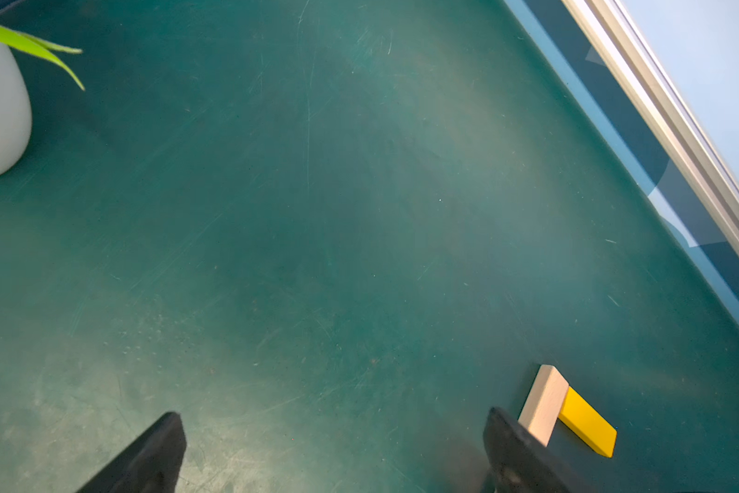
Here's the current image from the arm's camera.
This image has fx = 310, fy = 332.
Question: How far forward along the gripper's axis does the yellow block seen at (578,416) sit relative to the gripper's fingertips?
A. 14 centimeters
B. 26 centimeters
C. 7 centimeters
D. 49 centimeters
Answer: A

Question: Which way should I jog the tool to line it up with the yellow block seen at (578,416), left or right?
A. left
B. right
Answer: B

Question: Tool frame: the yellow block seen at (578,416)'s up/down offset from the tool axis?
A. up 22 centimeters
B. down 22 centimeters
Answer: B

